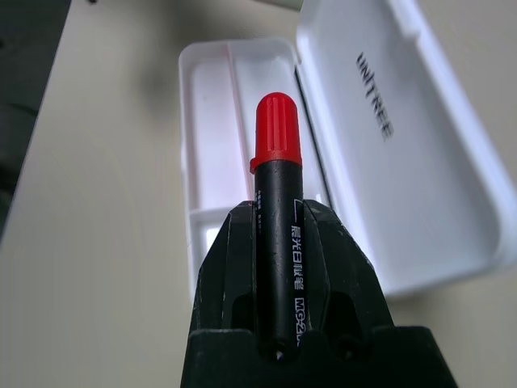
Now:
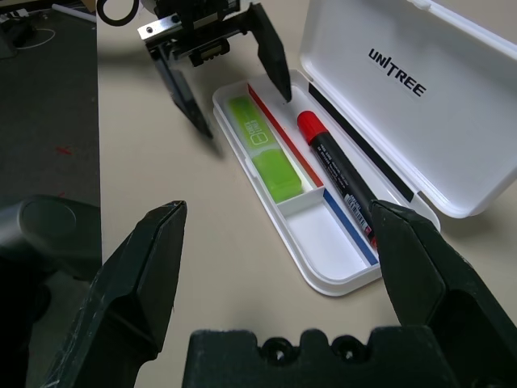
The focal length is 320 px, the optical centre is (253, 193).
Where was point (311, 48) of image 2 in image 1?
[310, 23]
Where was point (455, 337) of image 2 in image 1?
on the gripper
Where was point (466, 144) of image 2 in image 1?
[404, 221]
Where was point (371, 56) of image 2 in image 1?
[359, 63]
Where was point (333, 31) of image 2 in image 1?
[333, 12]
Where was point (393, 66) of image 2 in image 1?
[373, 87]
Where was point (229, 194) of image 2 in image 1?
[160, 178]
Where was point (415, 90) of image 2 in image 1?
[383, 130]
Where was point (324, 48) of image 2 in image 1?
[321, 28]
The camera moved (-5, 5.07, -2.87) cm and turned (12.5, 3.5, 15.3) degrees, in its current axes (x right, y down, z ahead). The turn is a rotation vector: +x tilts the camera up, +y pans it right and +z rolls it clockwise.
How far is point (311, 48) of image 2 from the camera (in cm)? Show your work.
In image 1: (310, 23)
Lens distortion: small
Corrected for the turn = (310, 23) rotated by (-12.5, -3.5, -15.3) degrees = (252, 99)
Shift in x = 252 − 311 = -59 px
Pixels from centre = 252 − 253 = -1 px
Depth = (focal length × move right − pixels from centre × move ahead) / shift = (320 × (-5) − (-1) × (-2.87)) / (-59) = (-1600 − 2.87) / (-59) = -1602.87 / (-59) = 27.2 cm
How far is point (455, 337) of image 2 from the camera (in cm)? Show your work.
In image 1: it moves with the camera, so can't triangulate
Depth ≈ 7.7 cm
